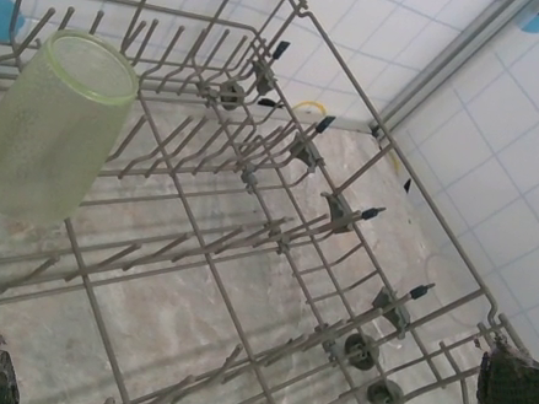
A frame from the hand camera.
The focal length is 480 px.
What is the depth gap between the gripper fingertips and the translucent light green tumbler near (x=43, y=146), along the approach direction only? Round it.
Roughly 19 cm.
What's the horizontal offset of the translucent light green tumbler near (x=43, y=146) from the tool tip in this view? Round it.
Approximately 12 cm left.
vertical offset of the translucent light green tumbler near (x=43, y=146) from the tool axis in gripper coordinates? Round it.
It's 2 cm down in the gripper's frame.
